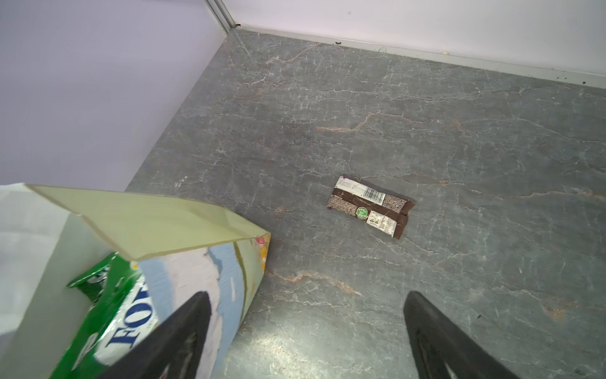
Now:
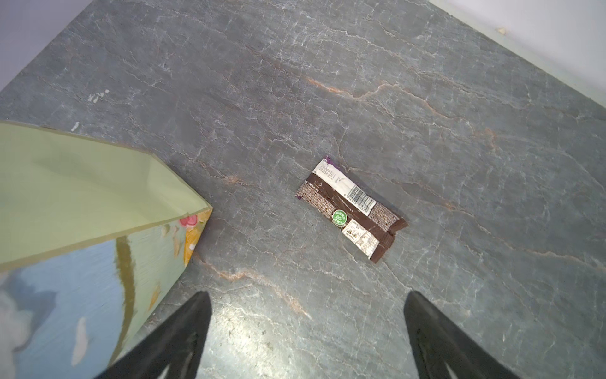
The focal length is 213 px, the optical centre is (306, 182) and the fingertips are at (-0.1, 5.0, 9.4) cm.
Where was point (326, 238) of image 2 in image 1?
[357, 232]
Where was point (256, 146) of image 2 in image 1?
[291, 182]
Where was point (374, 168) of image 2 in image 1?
[379, 172]
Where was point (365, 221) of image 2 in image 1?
[381, 209]
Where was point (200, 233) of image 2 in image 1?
[267, 251]
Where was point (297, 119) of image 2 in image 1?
[315, 156]
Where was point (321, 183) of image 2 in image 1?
[342, 192]
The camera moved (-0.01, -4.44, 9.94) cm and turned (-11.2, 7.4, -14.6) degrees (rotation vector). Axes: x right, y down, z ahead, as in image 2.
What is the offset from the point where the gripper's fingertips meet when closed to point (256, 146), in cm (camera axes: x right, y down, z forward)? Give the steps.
Same point in image 1: (291, 182)
Lens distortion: small, but non-square pixels can throw off triangulation
Depth by eye ≈ 28.9 cm
Right of the camera ≈ -6.8 cm
Down from the camera ≈ -4.6 cm
Offset = (right, down, depth) - fingertips = (-6.8, -4.6, 28.9) - (-0.1, 5.0, 9.4) = (-6.7, -9.6, 19.5) cm
Between the fingers? no
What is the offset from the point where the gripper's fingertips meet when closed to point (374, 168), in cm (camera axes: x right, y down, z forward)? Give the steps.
Same point in image 1: (379, 172)
Lens distortion: small
Without the rotation = (379, 172) rotated by (11.2, -7.4, 14.6) degrees = (356, 146)
Parallax in y = 146 - 168 = -22 px
Pixels from centre = 146 - 182 = -36 px
Depth = (focal length * move down - pixels from centre * move ahead) / parallax = (213 * (-4.44) - (-36) * 9.94) / (-22) = (-945.72 - (-357.84)) / (-22) = -587.88 / (-22) = 26.7 cm
Right of the camera ≈ 8.6 cm
Down from the camera ≈ -1.6 cm
Offset = (right, down, depth) - fingertips = (8.6, -1.6, 26.7) - (-0.1, 5.0, 9.4) = (8.7, -6.6, 17.3) cm
Between the fingers? no
